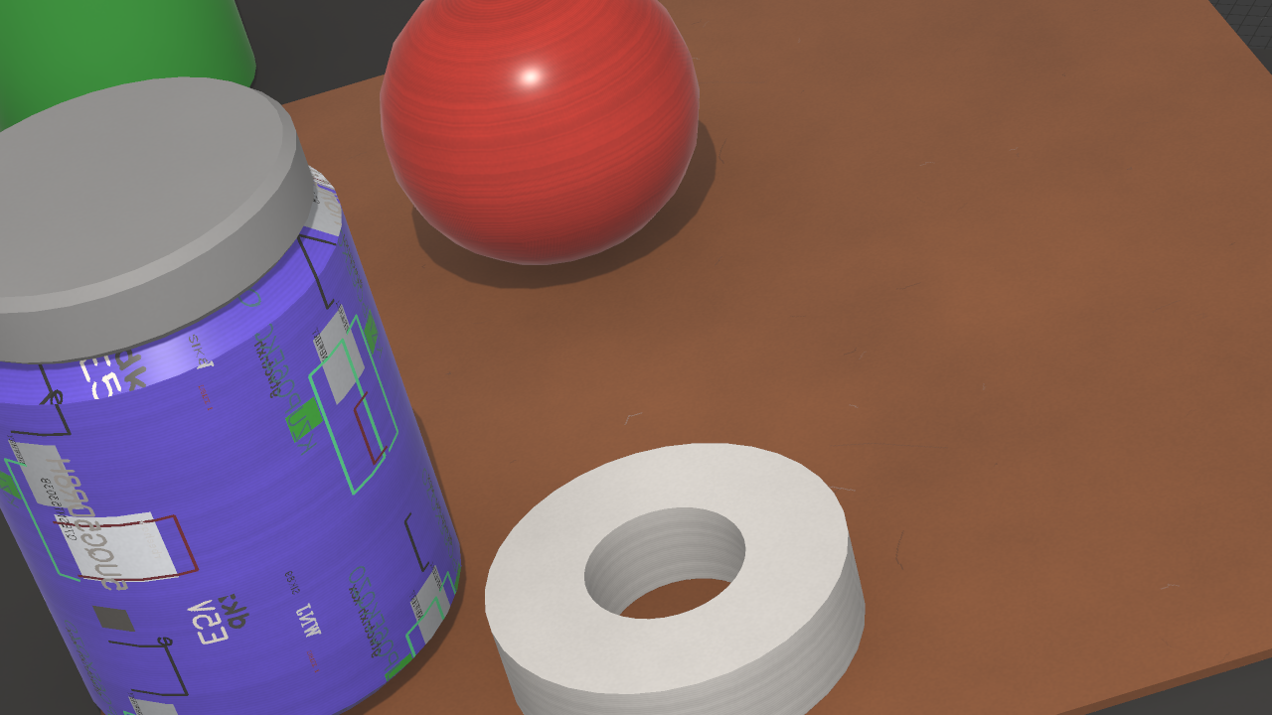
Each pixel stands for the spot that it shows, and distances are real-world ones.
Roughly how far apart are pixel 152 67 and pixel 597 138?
6.86 inches

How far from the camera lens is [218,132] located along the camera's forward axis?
19.13 inches

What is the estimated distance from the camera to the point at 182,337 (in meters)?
0.46

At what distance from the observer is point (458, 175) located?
0.59 meters

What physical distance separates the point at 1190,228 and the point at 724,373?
109mm

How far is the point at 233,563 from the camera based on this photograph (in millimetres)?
484

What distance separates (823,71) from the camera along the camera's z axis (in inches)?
26.63

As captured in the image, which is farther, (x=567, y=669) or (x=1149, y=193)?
(x=1149, y=193)

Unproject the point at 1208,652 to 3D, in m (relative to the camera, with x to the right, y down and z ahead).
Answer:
(0.105, 0.054, 0.479)

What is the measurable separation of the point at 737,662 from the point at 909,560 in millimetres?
56

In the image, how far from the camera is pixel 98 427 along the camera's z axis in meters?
0.46

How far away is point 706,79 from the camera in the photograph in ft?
2.25

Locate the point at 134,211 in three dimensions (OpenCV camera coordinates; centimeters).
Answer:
(-9.0, -2.6, 46.9)

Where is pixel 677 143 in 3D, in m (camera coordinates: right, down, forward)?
(0.010, -0.050, 0.605)

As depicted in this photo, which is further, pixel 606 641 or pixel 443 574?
pixel 443 574

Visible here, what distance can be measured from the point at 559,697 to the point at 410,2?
330 millimetres

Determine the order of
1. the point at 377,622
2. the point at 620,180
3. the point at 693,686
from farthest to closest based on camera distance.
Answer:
1. the point at 620,180
2. the point at 377,622
3. the point at 693,686

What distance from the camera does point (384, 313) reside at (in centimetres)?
63.2

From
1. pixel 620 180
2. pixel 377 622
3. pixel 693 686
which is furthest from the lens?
pixel 620 180

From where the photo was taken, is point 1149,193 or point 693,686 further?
point 1149,193

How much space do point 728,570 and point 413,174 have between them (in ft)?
0.45

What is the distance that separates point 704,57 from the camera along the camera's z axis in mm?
696

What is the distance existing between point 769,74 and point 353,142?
114 millimetres
